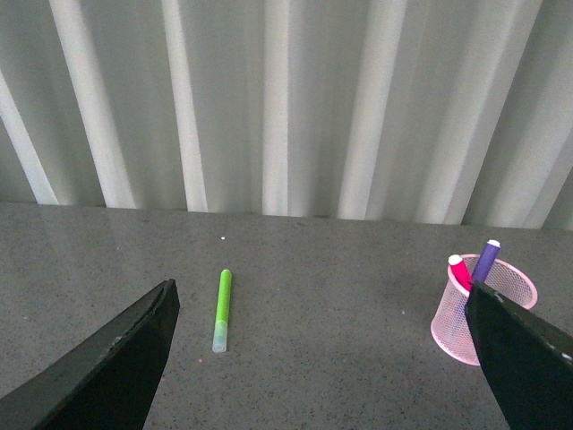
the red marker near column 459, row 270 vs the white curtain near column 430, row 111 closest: red marker
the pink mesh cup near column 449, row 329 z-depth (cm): 41.2
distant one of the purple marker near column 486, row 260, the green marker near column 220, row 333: green marker
